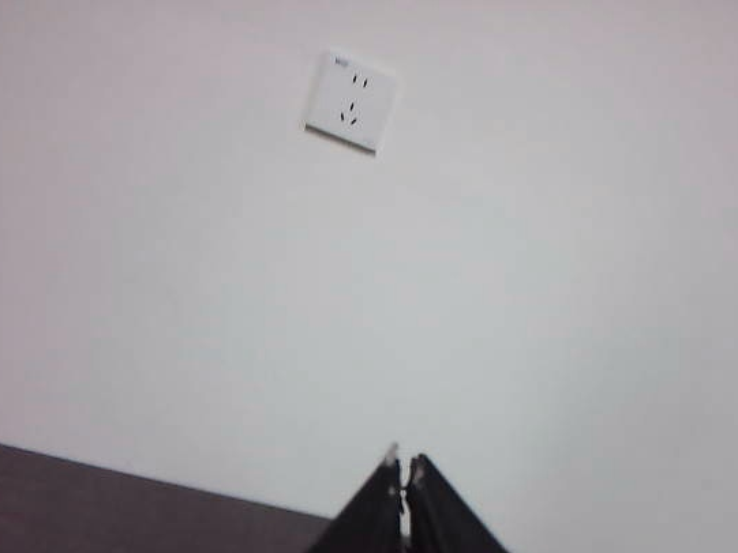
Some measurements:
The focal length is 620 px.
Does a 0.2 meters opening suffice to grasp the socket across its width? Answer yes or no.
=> yes
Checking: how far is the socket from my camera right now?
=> approximately 0.705 meters
